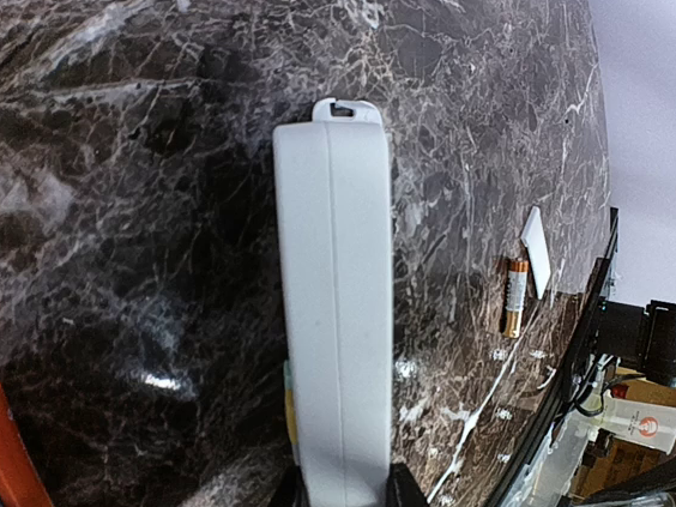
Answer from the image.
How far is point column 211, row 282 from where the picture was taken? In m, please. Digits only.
0.089
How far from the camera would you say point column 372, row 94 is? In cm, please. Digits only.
11.8
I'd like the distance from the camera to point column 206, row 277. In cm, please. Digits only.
8.8
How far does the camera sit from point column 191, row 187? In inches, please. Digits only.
3.3
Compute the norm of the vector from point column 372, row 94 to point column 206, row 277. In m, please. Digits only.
0.073
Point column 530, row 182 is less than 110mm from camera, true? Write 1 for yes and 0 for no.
0
